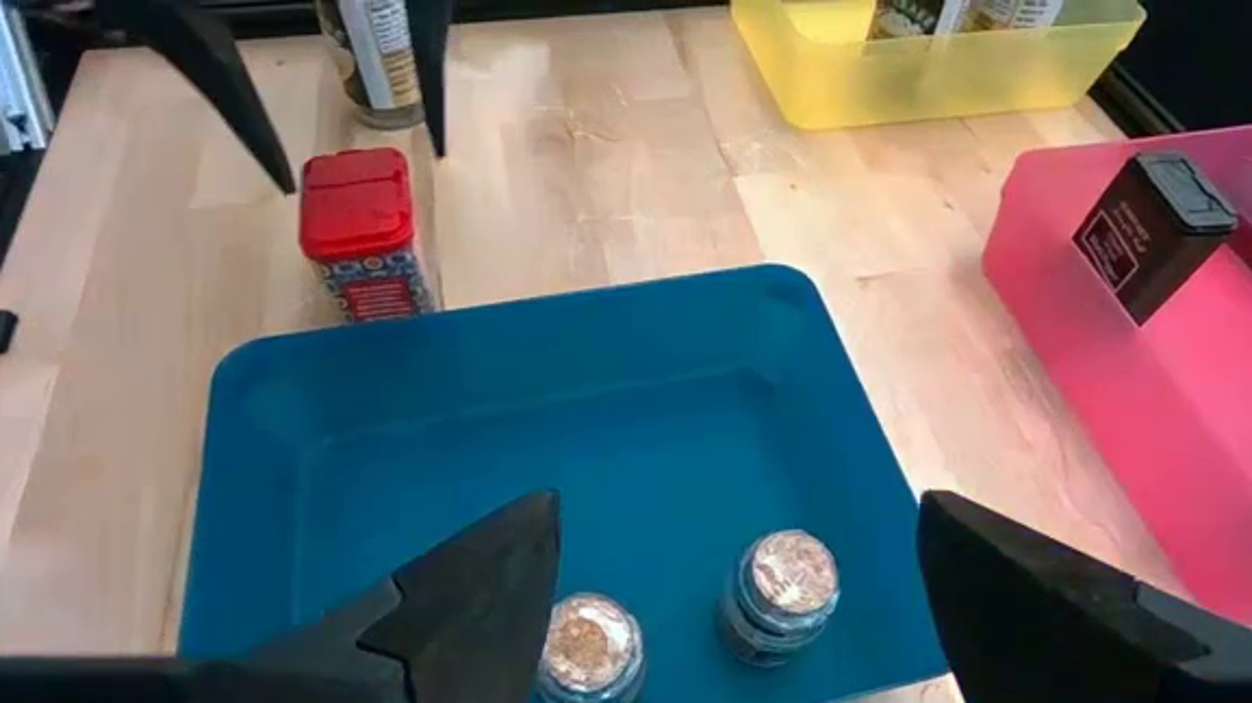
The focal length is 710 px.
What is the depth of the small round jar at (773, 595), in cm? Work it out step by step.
True size ≈ 3.6 cm
Opposite edges: (734, 572), (824, 625)
Apparent size = sqrt((824 - 734)^2 + (625 - 572)^2) = 104 px
Depth = focal length * true size / apparent size = 710 * 3.6 / 104 = 24.6 cm
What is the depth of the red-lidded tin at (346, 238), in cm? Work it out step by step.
True size ≈ 4.6 cm
Opposite edges: (303, 247), (414, 226)
Apparent size = sqrt((414 - 303)^2 + (247 - 226)^2) = 113 px
Depth = focal length * true size / apparent size = 710 * 4.6 / 113 = 28.9 cm
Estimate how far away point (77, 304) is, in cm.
37.1
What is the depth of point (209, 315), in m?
0.37
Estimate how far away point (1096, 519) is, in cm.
33.7
